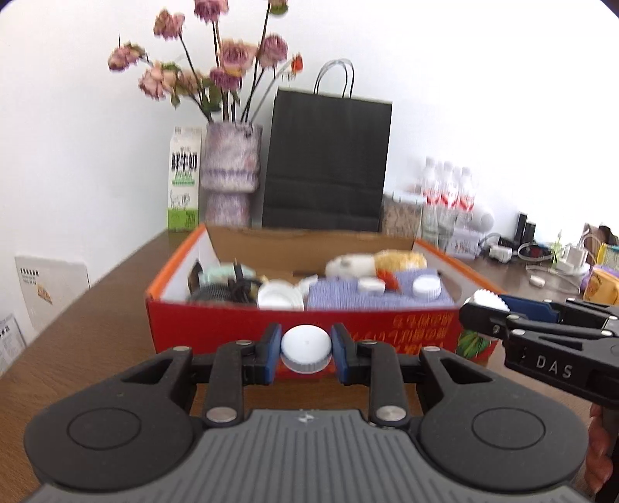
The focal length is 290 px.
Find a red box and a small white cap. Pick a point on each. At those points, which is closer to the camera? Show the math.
Red box: at (217, 325), depth ≈ 18.9 cm
Small white cap: at (306, 347), depth ≈ 12.6 cm
Comparison: 12.6 < 18.9
Answer: small white cap
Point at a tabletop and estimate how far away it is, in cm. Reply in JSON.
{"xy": [89, 329], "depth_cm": 23.4}
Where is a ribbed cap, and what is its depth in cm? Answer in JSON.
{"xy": [488, 300], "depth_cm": 18.0}
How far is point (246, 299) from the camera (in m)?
0.259
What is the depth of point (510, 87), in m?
0.629
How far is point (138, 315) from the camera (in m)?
0.280
